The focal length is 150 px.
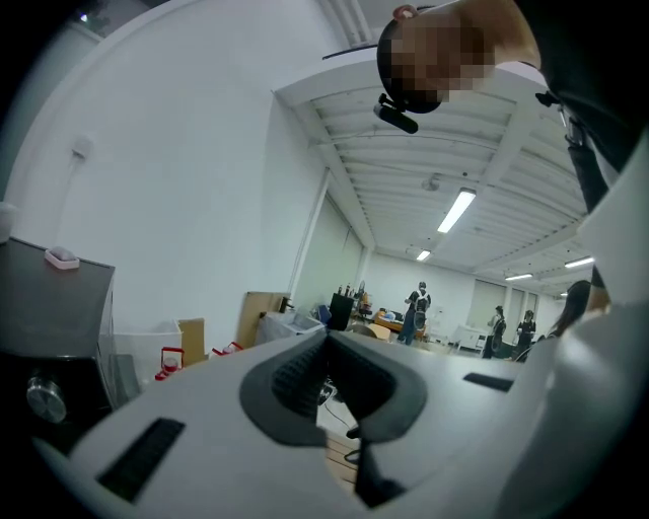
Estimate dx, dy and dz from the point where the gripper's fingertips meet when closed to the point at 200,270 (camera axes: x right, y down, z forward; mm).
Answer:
(-794, 19, 700)

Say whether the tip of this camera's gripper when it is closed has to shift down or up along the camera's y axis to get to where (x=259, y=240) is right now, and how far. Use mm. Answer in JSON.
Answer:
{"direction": "up", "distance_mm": 200}

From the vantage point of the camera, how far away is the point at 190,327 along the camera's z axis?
752mm

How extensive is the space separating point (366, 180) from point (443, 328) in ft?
17.568

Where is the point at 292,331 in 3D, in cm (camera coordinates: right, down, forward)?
(-26.0, 59.0, 114.6)

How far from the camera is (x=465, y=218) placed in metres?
1.877

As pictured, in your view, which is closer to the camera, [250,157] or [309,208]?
[250,157]

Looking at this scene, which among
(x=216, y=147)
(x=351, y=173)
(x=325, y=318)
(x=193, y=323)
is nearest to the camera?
(x=216, y=147)

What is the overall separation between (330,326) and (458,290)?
4.932m

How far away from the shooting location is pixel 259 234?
1.181 metres

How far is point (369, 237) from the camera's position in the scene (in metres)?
4.455

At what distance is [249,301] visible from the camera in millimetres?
1203

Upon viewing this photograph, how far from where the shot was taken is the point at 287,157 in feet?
4.005

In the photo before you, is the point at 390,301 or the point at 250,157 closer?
the point at 250,157

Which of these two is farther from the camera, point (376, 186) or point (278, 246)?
point (376, 186)

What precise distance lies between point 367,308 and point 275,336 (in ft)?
13.495

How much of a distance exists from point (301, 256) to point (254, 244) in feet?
2.146

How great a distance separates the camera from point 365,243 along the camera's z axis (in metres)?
4.619

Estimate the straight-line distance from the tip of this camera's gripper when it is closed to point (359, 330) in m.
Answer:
2.376

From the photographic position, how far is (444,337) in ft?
13.442

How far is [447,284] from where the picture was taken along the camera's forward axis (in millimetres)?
4468

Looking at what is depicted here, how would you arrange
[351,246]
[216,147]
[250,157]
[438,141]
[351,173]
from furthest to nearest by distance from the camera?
[351,246]
[351,173]
[438,141]
[250,157]
[216,147]

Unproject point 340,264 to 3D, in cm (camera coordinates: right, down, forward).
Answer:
(34.3, 12.2, 341.9)

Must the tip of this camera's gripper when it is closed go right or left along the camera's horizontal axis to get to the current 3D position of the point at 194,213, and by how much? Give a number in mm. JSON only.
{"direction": "left", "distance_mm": 763}

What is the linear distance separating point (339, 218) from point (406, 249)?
292.3 cm

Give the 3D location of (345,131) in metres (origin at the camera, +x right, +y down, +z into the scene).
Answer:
(0.221, -1.386, 1.374)

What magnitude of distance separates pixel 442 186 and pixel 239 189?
2284 mm
